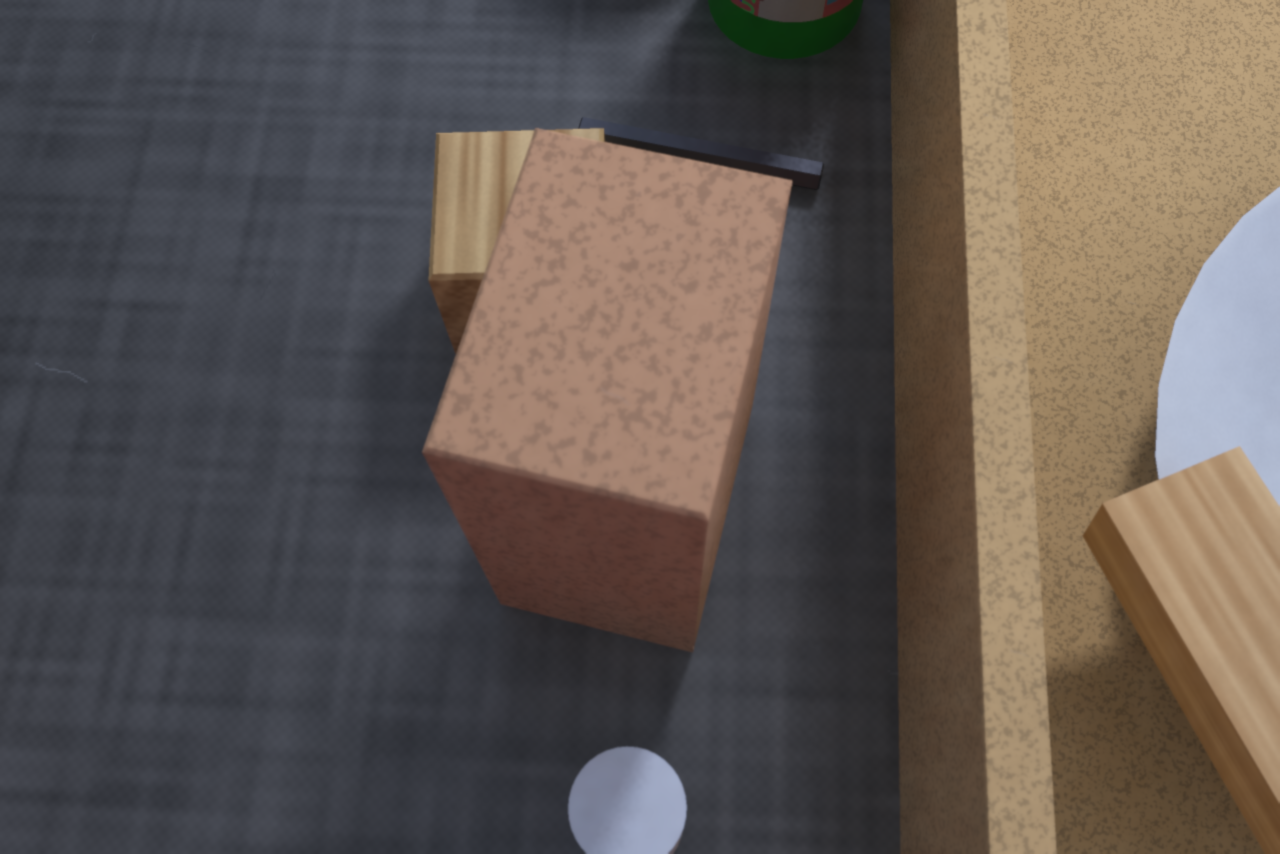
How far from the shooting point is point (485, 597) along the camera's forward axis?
27.9 centimetres

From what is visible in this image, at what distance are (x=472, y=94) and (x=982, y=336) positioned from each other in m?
0.176

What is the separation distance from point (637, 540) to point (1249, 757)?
0.391 feet

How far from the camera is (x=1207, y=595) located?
227mm

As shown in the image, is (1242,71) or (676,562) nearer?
(676,562)

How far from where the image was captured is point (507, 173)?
10.87 inches

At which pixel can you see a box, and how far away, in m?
(610, 383), 0.190 m

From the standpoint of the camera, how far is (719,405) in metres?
0.188

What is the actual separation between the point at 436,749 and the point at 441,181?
0.129 meters

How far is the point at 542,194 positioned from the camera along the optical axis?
20.3cm

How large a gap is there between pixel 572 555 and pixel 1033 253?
15.8 centimetres

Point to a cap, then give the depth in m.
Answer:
(627, 804), 0.230 m

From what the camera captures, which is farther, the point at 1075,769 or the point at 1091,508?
the point at 1091,508

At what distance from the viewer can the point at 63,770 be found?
26.5 centimetres

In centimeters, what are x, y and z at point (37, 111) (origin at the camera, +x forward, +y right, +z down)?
(33.4, -16.8, -8.8)

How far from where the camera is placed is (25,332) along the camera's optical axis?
0.307m

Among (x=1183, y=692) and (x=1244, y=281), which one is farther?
(x=1244, y=281)

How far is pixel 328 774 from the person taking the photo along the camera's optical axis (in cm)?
26.4

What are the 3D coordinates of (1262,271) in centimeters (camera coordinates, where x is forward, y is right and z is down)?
(28.3, 14.7, -3.7)
